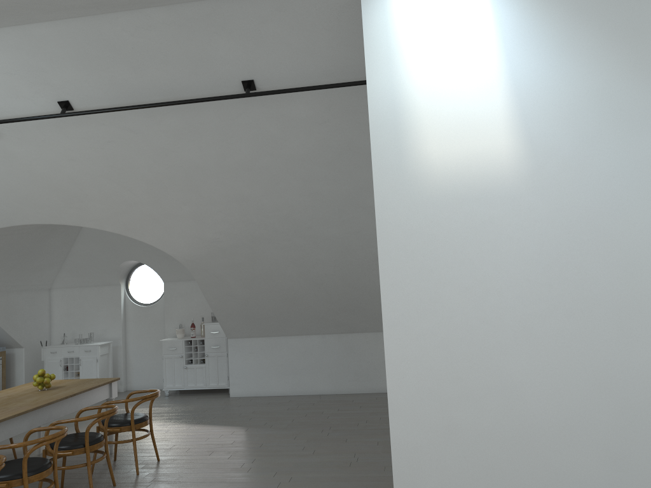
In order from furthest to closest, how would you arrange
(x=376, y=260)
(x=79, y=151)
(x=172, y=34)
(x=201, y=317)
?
(x=201, y=317) → (x=376, y=260) → (x=79, y=151) → (x=172, y=34)

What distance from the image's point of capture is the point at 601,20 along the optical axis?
355 cm

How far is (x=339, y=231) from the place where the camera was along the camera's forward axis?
690 centimetres

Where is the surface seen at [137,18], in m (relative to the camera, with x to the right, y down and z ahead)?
(-1.63, -1.81, 4.90)

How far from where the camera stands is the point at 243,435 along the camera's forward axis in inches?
258

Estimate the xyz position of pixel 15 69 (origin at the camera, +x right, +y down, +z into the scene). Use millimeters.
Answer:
(-2935, -1492, 5336)

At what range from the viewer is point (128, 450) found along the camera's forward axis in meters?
6.21

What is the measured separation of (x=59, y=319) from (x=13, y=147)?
16.5 ft

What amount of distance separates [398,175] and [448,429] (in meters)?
1.63

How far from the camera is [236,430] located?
6810 millimetres

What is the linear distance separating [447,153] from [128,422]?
4043 millimetres

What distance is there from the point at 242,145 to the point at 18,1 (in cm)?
269

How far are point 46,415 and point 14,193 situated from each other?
2853mm

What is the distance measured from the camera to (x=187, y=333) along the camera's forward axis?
32.2 feet

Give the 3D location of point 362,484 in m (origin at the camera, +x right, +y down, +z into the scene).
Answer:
(0.31, 2.19, 4.78)

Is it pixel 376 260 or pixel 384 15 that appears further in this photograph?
pixel 376 260

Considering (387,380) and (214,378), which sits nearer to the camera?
(387,380)

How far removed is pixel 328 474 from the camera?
5.06 metres

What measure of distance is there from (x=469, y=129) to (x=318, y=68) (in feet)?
6.69

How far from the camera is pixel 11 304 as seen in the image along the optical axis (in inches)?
363

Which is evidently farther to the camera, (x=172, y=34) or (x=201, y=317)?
(x=201, y=317)

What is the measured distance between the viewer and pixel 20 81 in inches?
214

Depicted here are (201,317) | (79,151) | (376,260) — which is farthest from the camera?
(201,317)
